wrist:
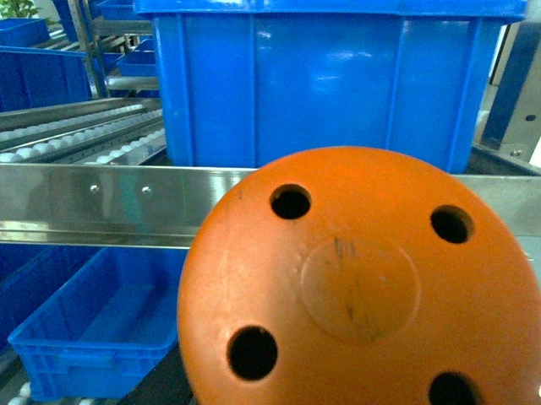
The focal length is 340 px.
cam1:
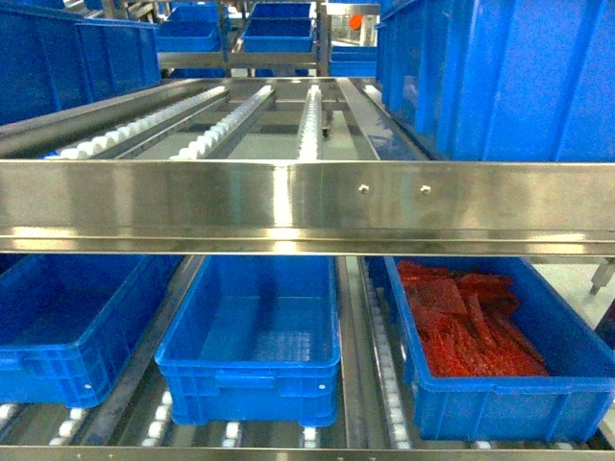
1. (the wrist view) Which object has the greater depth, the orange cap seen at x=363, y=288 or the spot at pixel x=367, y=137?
The spot at pixel x=367, y=137.
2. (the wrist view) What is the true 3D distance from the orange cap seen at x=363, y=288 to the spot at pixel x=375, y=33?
Roughly 29.8 cm.
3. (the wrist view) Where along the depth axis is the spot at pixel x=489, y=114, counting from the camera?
Roughly 49.1 cm.
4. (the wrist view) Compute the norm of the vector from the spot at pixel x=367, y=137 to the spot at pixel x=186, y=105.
Roughly 18.1 cm.
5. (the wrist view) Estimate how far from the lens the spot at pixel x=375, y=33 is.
Roughly 30.0 cm.
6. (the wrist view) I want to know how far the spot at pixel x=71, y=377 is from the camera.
Roughly 68.5 cm.
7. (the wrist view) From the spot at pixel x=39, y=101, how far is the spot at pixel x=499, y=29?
Roughly 110.4 cm.
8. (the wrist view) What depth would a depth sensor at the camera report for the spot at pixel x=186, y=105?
Roughly 33.0 cm.
